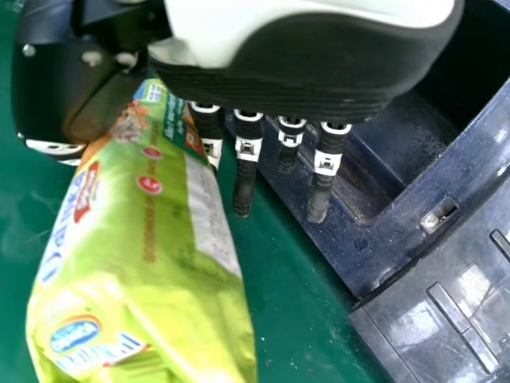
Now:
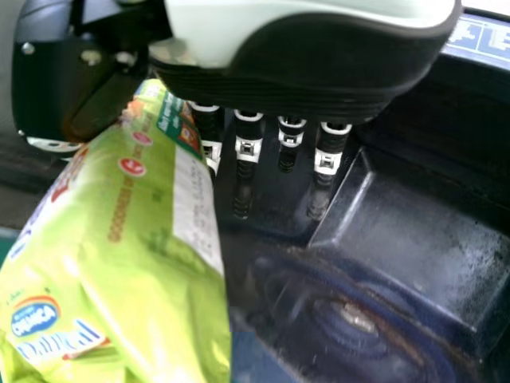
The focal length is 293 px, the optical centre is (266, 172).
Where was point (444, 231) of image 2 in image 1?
[408, 108]
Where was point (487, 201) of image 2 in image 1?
[446, 92]
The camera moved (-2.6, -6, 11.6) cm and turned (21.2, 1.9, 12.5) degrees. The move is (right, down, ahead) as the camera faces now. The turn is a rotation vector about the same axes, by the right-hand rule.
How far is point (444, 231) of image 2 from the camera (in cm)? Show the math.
In image 1: (408, 108)
Lens distortion: too large to triangulate
Estimated depth ≈ 32.1 cm
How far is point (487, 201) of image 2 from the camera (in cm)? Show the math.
In image 1: (446, 92)
Lens distortion: too large to triangulate
Estimated depth ≈ 27.4 cm
